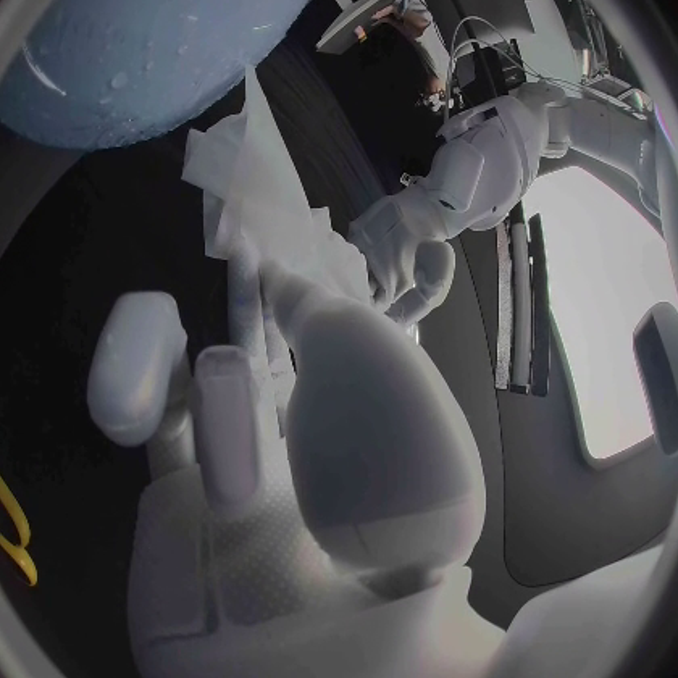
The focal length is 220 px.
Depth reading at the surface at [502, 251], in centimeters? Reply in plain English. The surface at [502, 251] sits about 47.2 centimeters away.
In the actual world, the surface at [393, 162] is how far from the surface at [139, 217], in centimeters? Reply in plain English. Roughly 284.8 centimeters.
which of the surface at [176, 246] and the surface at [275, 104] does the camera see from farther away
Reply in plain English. I think the surface at [275, 104].
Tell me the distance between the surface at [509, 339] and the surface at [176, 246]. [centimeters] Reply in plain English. 86.1 centimeters or so.
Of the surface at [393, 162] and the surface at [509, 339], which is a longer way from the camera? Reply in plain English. The surface at [393, 162] is farther.
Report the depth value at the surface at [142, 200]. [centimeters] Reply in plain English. Depth: 36.5 centimeters.
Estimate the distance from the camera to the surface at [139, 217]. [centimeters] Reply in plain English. 35.8 centimeters from the camera.
